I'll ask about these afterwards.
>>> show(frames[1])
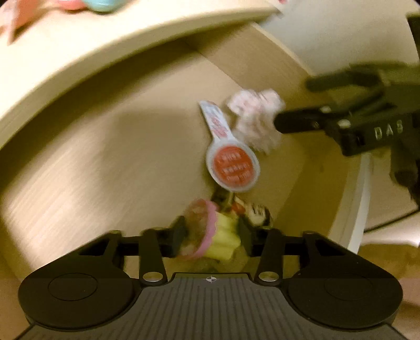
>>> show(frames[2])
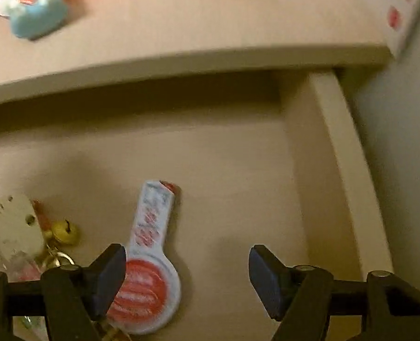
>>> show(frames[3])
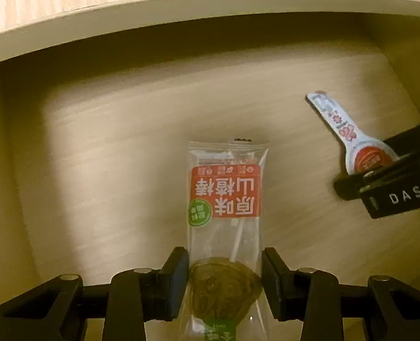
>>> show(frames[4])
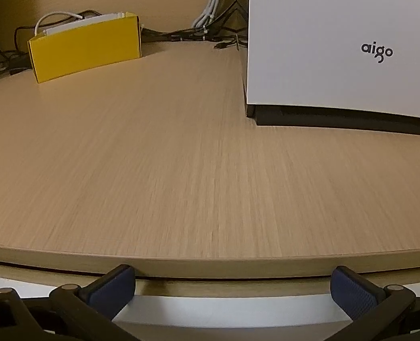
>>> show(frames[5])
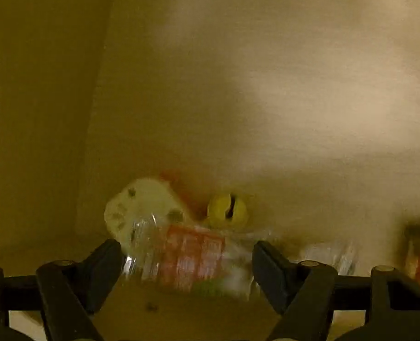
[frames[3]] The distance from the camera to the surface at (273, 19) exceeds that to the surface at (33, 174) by eighty-five millimetres.
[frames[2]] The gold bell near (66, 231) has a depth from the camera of two hundred twenty-four millimetres.
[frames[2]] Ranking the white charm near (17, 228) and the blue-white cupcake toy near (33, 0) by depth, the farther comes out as the white charm.
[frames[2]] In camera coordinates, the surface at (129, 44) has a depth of one hundred seventy millimetres.
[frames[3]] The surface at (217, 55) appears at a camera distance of two hundred forty-three millimetres.
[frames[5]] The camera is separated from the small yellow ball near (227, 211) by one hundred sixty-seven millimetres.
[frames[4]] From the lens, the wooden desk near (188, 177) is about one hundred eighty-six millimetres away.
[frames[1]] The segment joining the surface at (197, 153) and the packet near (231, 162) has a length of thirty-five millimetres.
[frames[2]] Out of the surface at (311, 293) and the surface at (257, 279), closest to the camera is the surface at (311, 293).
